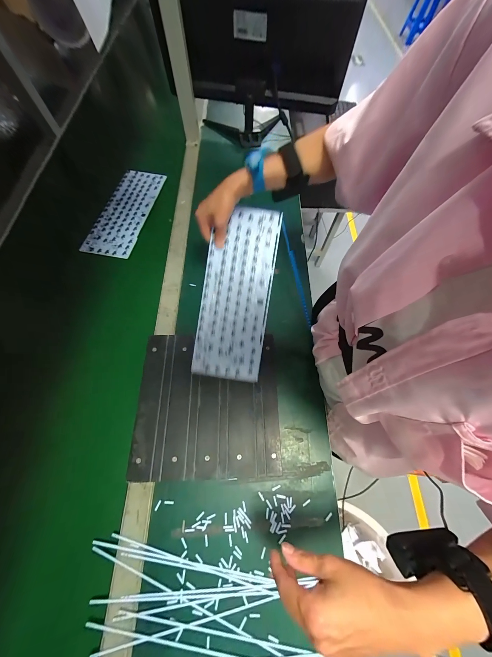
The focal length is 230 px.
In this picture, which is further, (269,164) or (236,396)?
(236,396)

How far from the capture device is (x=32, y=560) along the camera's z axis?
45.7 cm

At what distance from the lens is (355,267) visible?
0.762 feet

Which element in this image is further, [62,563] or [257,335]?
[62,563]

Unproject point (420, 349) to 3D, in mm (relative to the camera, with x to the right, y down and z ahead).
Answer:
(139, 16, 176)

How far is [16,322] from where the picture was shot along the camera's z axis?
1.821ft

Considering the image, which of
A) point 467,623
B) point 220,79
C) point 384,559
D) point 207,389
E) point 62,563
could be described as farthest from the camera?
point 220,79

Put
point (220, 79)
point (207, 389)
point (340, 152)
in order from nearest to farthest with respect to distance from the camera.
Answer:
1. point (340, 152)
2. point (207, 389)
3. point (220, 79)

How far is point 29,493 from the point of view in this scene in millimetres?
528

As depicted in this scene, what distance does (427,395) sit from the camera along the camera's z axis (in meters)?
0.168

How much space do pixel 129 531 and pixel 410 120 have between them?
0.617 meters

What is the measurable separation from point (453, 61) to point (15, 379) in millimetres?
888

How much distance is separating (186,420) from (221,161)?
2.432 feet

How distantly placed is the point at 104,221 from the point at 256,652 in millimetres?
868

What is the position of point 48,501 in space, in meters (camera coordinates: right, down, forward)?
(-0.455, 0.399, 0.531)

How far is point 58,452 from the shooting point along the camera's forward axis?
23.10 inches

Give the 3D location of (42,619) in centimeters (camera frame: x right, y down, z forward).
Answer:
(-35.3, 50.6, 39.9)

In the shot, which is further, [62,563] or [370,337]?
[62,563]

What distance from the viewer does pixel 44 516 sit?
51.1 centimetres

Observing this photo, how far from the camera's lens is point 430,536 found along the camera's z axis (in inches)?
9.66

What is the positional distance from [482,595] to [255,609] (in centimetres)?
28.6

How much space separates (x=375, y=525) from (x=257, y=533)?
41.1cm

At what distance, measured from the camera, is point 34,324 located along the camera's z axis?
0.576 metres
